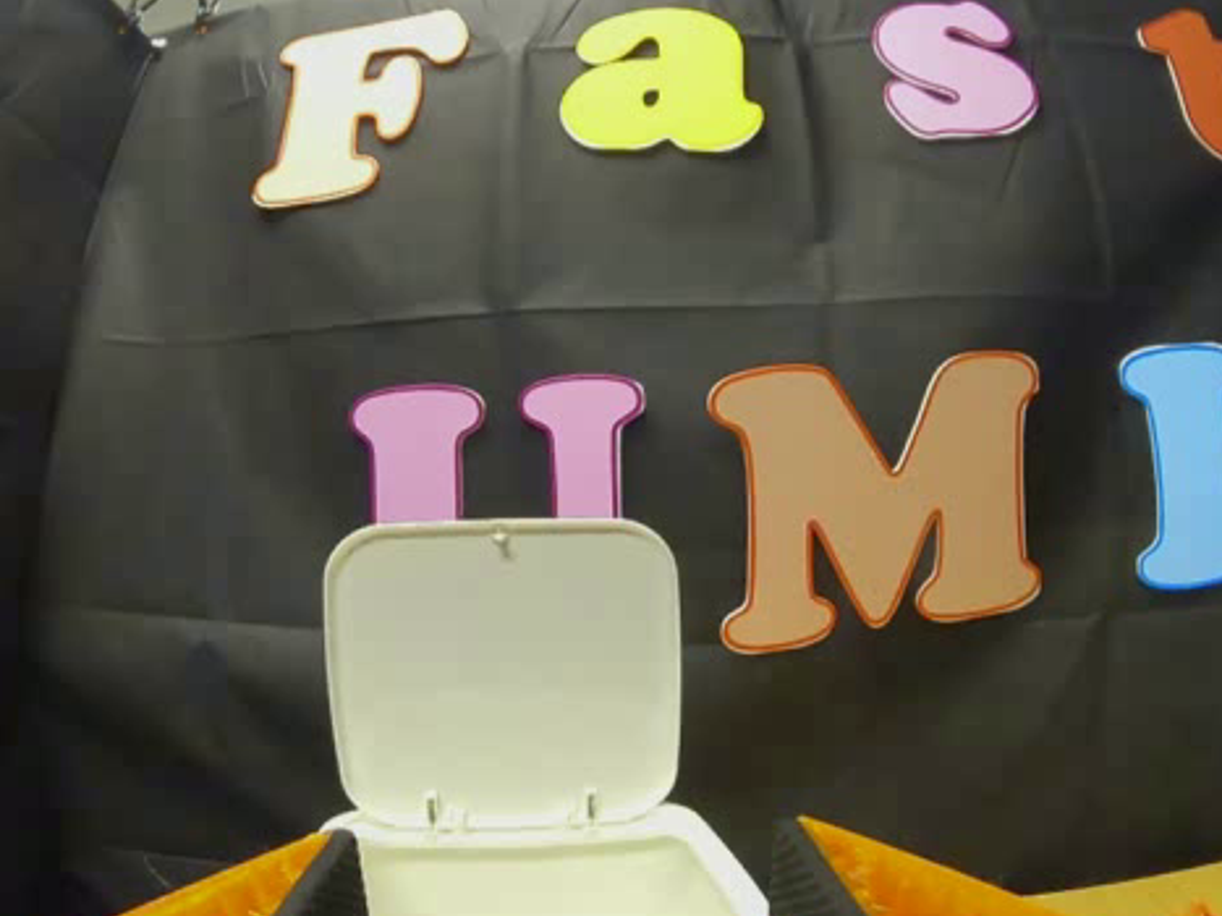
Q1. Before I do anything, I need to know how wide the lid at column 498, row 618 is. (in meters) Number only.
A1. 0.189

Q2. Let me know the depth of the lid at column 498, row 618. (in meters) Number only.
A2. 0.422

